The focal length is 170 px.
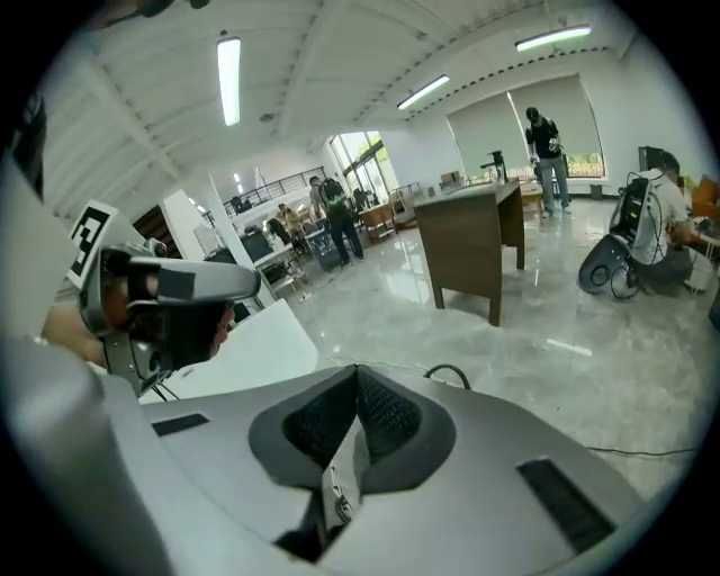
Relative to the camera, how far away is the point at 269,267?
2996 mm

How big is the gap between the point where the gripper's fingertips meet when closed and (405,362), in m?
0.951

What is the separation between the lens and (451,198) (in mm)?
713

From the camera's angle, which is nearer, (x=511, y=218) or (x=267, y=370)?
(x=267, y=370)

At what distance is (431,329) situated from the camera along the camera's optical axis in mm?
1067

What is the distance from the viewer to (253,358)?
0.522 metres

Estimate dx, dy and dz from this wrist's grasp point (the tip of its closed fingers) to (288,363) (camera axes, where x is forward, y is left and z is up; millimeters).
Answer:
(318, 192, -171)

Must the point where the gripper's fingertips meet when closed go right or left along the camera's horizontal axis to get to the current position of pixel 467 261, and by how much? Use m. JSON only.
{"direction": "right", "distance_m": 0.588}

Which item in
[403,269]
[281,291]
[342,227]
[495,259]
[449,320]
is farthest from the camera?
[281,291]

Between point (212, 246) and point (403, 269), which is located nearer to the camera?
point (403, 269)

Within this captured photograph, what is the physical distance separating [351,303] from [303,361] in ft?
4.635

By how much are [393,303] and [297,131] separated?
144.84 inches

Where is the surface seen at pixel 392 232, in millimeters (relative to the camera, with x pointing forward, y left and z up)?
(4014, -778, 1250)

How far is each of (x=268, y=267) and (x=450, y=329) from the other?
3.081 m

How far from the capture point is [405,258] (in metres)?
2.369

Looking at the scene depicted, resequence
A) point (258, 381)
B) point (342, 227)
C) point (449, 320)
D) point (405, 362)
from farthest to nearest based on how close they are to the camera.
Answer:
point (342, 227) → point (449, 320) → point (405, 362) → point (258, 381)

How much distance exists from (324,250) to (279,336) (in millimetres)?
2862

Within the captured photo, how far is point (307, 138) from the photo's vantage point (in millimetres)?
2719

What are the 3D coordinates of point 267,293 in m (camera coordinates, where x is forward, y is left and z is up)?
(2.812, 1.662, -0.173)

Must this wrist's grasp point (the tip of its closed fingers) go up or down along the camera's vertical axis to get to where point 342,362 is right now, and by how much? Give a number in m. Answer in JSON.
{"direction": "down", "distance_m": 0.499}

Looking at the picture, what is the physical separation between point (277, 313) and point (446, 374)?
925 millimetres

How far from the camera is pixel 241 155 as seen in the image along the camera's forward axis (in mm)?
2187

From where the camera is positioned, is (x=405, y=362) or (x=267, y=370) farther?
(x=405, y=362)

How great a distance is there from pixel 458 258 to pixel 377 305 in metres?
0.892

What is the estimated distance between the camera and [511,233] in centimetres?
106.3

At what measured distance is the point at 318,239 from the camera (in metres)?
3.178

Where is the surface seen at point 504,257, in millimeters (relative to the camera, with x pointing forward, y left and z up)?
(1389, -1443, 264)
